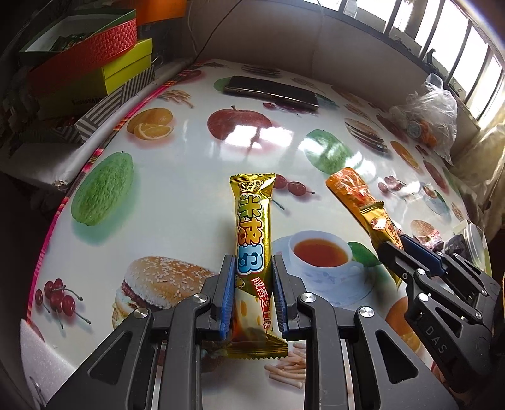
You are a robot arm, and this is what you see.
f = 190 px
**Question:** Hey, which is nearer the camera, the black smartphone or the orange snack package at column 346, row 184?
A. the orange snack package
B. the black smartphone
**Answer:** A

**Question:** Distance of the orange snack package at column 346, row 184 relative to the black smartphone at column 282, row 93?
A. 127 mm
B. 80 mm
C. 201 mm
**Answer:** C

